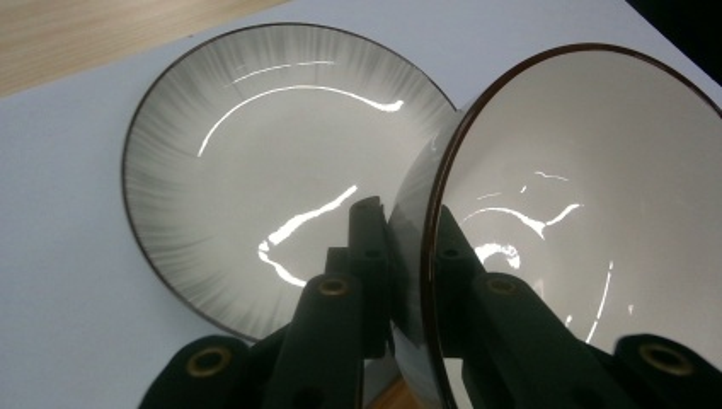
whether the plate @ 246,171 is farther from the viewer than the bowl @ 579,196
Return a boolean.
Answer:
True
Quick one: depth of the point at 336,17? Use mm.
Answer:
261 mm.
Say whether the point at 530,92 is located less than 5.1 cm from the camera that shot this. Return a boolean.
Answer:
False
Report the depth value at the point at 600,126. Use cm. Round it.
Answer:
10 cm.
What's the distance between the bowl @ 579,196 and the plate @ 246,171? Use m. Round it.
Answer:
0.16 m.
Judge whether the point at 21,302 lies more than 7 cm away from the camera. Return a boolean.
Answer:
True
